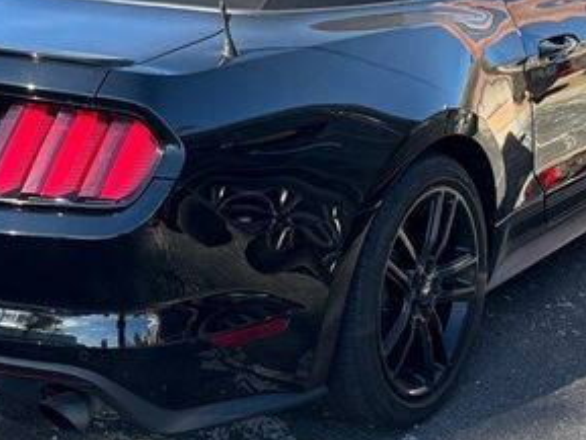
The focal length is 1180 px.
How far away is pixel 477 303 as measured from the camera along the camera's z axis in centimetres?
340

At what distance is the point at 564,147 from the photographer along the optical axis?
377cm

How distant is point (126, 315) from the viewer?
96.2 inches

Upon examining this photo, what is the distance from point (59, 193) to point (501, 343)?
1.83 meters

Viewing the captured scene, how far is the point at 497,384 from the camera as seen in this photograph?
350 cm

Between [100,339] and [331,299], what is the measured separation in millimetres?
588

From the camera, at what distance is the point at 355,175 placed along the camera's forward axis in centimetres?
276

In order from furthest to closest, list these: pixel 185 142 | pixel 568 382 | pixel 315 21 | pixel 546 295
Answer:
pixel 546 295 → pixel 568 382 → pixel 315 21 → pixel 185 142

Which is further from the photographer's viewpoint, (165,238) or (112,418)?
(112,418)

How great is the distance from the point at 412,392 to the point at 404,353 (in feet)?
0.33

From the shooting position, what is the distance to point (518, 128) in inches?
136

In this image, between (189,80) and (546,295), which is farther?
(546,295)

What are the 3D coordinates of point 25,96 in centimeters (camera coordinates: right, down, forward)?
(-55, -26, 241)

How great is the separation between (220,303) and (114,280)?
0.26 m

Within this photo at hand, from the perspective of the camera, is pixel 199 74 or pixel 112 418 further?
pixel 112 418

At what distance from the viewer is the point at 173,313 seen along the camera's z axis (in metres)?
2.49

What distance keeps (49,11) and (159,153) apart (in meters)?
0.70

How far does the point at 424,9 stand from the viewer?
10.6 feet

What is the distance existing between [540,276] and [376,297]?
1.59 metres

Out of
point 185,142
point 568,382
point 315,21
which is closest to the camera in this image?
point 185,142

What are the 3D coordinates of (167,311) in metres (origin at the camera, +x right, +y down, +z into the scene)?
(-0.26, 0.19, 2.48)

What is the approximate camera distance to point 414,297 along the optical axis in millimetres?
3153

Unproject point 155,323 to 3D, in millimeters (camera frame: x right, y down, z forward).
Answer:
(-287, 214, 2471)
